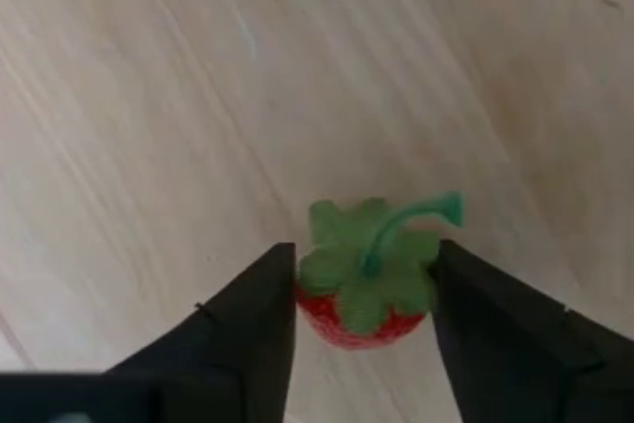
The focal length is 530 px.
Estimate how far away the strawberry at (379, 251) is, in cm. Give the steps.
True span: about 2.7 cm
Edge pixels: (376, 199), (385, 343)
Span in the image = sqrt((385 - 376)^2 + (343 - 199)^2) = 144 px
Depth = focal length * true span / span in the image = 530 * 2.7 / 144 = 9.9 cm
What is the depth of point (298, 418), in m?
0.124
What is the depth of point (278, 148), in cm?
10.8
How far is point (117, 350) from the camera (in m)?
0.135
